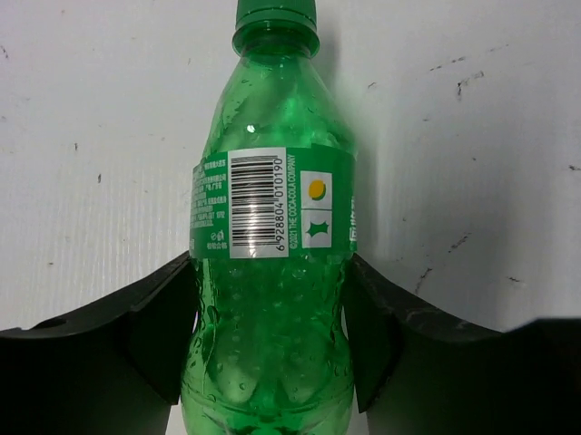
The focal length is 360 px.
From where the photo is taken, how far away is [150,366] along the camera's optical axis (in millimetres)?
93

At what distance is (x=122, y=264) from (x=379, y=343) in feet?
0.439

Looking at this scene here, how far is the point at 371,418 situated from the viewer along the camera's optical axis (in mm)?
97

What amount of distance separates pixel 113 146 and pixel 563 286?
0.686ft

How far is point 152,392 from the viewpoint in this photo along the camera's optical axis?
0.095m

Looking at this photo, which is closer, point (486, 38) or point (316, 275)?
point (316, 275)

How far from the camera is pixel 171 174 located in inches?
6.72

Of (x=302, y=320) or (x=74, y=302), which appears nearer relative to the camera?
(x=302, y=320)

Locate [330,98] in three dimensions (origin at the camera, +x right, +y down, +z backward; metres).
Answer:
(0.017, -0.044, -0.126)

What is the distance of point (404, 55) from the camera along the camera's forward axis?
0.154 m

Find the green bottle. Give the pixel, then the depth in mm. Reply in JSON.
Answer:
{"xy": [273, 208], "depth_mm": 103}

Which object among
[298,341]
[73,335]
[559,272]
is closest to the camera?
[73,335]

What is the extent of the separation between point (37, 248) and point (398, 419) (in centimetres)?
18.7

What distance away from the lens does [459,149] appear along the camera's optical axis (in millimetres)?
149

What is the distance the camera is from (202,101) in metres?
0.169

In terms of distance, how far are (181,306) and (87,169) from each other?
0.103m

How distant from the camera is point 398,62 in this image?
6.07 inches

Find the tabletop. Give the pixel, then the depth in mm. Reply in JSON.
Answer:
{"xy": [473, 136], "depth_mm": 148}

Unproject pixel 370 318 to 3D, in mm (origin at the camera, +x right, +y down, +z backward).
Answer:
(24, 26, -96)
